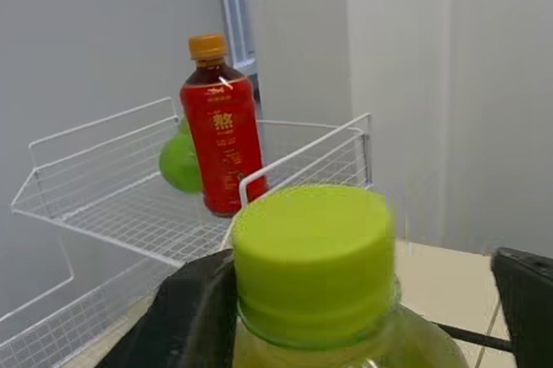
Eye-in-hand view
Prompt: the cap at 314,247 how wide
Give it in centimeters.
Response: About 2.8 cm.

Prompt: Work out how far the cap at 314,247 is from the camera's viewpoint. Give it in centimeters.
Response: The cap at 314,247 sits about 7.9 cm away.

